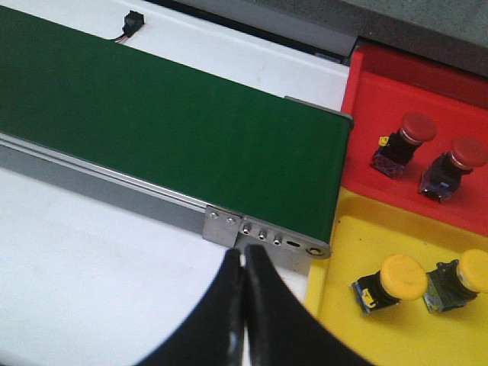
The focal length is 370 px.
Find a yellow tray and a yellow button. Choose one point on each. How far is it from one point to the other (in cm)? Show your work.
Yellow tray: pixel (399, 335), depth ≈ 34.8 cm
Yellow button: pixel (404, 280), depth ≈ 29.7 cm
Gap across the image ≈ 6.7 cm
Depth gap = 34.8 − 29.7 = 5.1 cm
Total distance = √(gap across the image² + depth gap²) = √(6.7² + 5.1²) = 8.4 cm
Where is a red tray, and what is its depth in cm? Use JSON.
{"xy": [392, 84], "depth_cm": 53.6}
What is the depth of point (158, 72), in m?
0.40
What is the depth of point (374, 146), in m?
0.47
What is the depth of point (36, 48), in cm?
39.6
